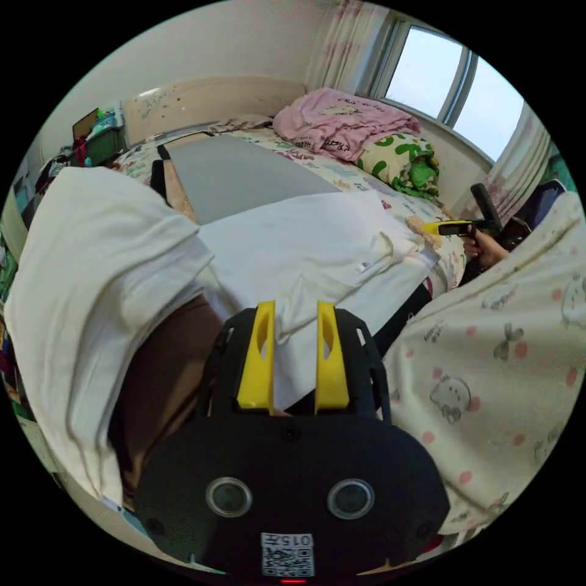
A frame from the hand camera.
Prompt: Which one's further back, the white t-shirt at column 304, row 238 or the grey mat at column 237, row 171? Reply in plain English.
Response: Checking the white t-shirt at column 304, row 238 against the grey mat at column 237, row 171, the farther from the camera turns out to be the grey mat.

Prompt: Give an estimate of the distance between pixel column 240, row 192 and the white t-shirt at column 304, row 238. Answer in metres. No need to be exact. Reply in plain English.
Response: Measured point to point, pixel column 240, row 192 and the white t-shirt at column 304, row 238 are 0.28 metres apart.

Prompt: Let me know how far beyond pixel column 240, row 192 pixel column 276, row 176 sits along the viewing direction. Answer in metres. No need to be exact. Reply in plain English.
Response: Taking pixel column 240, row 192 as the reference, pixel column 276, row 176 is farther away by 0.09 metres.

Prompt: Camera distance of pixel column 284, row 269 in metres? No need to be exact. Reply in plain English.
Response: In this image, the depth of pixel column 284, row 269 is roughly 0.33 metres.

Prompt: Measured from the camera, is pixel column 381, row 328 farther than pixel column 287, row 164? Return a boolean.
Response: false

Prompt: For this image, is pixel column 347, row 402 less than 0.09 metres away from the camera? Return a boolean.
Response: true

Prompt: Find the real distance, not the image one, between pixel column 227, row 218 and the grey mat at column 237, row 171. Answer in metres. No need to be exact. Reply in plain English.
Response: In the real scene, pixel column 227, row 218 and the grey mat at column 237, row 171 are separated by 0.33 metres, point to point.

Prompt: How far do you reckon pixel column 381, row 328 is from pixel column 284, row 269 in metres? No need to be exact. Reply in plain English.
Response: Measured in 3D, the distance from pixel column 381, row 328 to pixel column 284, row 269 is 0.23 metres.

